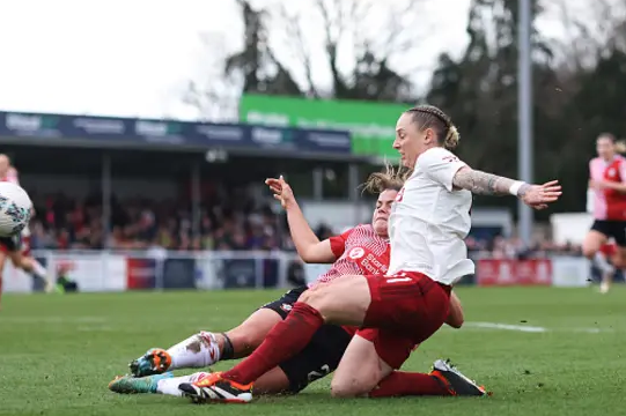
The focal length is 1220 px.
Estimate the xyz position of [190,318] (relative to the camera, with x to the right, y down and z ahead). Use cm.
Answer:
(-164, 147, 1628)

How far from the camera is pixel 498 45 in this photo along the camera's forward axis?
197 feet

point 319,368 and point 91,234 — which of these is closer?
point 319,368

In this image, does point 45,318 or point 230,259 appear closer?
point 45,318

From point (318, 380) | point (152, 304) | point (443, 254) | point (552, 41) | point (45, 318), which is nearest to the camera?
point (443, 254)

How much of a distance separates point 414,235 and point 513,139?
5159 cm

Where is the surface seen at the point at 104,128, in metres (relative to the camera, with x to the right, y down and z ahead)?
(-5.88, -2.24, 34.47)

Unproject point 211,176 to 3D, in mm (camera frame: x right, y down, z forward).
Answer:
(-3540, -1106, 42438)

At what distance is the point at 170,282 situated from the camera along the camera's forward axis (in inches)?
1263

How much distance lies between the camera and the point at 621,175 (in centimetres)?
1853

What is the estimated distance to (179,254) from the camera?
106 ft

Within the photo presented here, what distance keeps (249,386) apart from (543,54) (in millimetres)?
53254

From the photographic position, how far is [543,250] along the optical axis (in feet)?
133

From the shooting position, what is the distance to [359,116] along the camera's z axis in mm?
49289

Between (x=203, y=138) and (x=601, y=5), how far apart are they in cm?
2352

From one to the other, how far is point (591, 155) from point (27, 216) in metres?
47.4

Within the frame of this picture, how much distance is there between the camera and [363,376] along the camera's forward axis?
6.51 meters

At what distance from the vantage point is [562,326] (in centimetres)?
1401

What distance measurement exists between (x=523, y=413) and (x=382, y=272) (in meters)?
1.36

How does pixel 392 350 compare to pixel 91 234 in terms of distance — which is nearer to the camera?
pixel 392 350

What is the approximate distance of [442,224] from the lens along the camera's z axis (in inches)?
250

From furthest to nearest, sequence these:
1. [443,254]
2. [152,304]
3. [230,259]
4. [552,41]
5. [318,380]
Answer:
[552,41], [230,259], [152,304], [318,380], [443,254]

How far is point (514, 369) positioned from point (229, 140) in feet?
93.3
